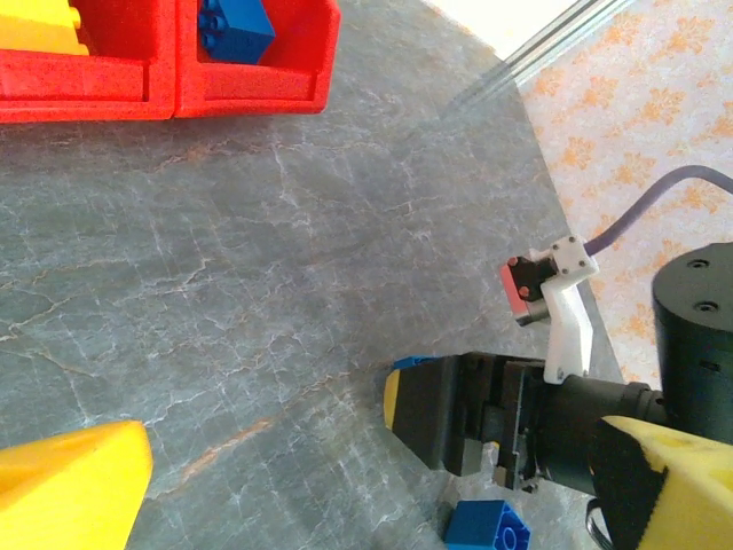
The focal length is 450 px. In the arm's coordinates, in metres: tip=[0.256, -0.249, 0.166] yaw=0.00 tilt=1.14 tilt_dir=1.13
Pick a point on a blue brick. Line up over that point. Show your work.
Blue brick: at (482, 524)
Going straight down, the gripper lands at: (130, 486)
Offset right in the picture ≈ 0.205 m
Offset up in the picture ≈ -0.013 m
Picture right, in the arm's axes = (cos(yaw), sin(yaw)) = (cos(0.00), sin(0.00)) = (1.000, 0.000)
Picture up, in the arm's axes = (-sin(yaw), cos(yaw)) = (0.000, 1.000)
Move = offset right × picture right + offset up × picture up = 0.205 × (1.000, 0.000) + (-0.013) × (0.000, 1.000) = (0.205, -0.013) m
Goal = tip + move = (0.256, -0.249) + (0.205, -0.013) = (0.461, -0.262) m
Distance to move = √(0.205² + (-0.013)²) = 0.205 m
Lined up to begin with (within 0.02 m)? 0.205 ≥ 0.02, so no
